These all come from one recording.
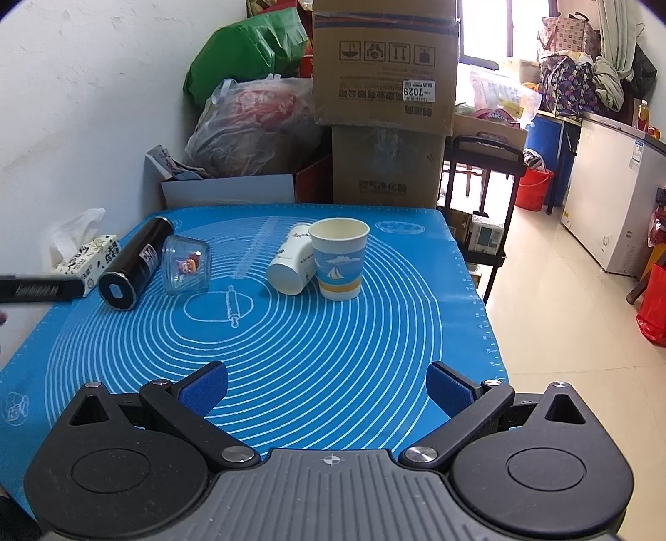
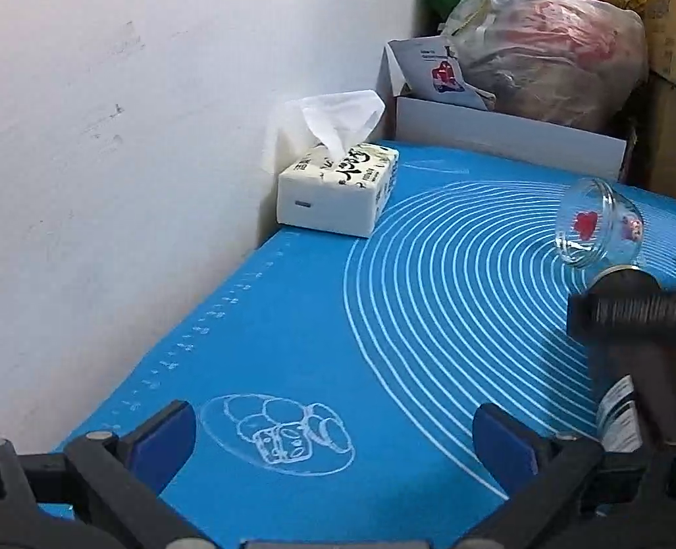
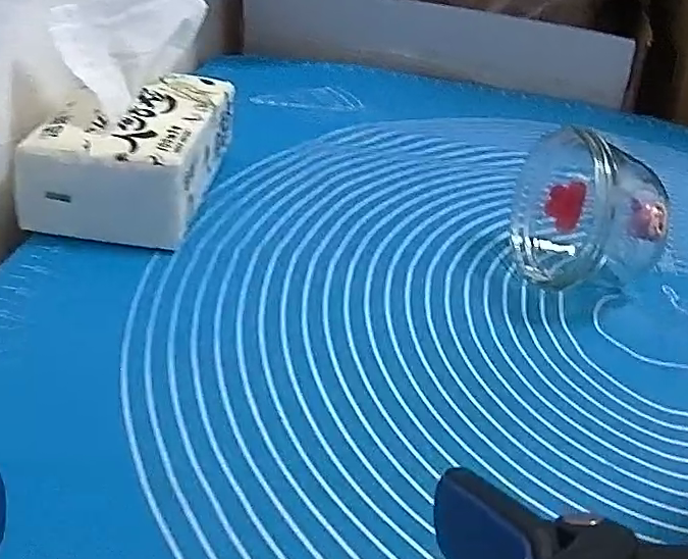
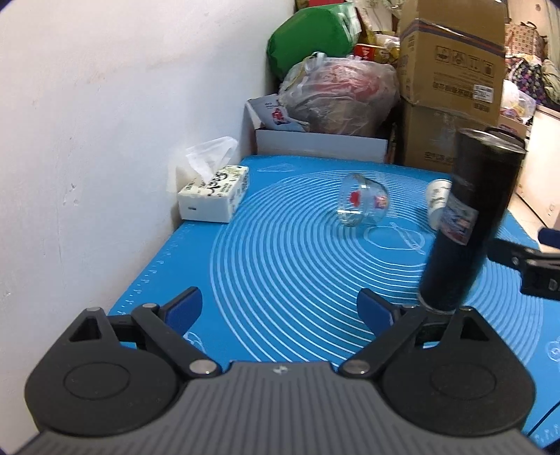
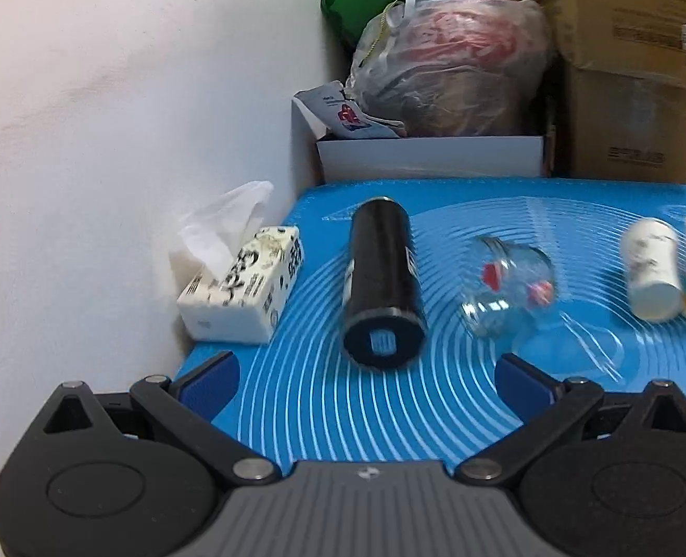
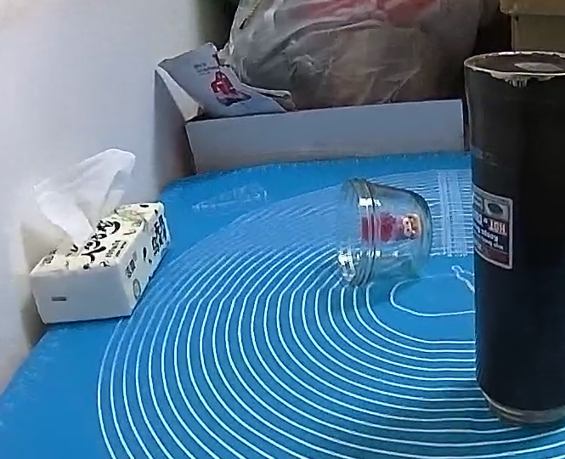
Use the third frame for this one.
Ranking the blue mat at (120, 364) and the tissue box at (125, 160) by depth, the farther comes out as the tissue box.
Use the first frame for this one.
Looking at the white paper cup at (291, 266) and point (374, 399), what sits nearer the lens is point (374, 399).
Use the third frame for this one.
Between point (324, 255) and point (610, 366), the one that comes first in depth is point (610, 366).
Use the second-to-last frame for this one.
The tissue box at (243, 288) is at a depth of 0.340 meters.
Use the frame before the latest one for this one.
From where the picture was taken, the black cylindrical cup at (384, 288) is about 0.295 meters away.
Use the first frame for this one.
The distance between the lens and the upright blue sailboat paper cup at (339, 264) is 0.355 meters.
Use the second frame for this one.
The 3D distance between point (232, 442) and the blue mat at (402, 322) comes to 0.149 meters.
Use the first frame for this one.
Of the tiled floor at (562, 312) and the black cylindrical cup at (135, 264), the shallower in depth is the black cylindrical cup.
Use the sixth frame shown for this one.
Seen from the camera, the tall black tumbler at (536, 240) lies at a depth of 0.278 meters.
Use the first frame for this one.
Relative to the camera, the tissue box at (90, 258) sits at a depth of 0.408 meters.
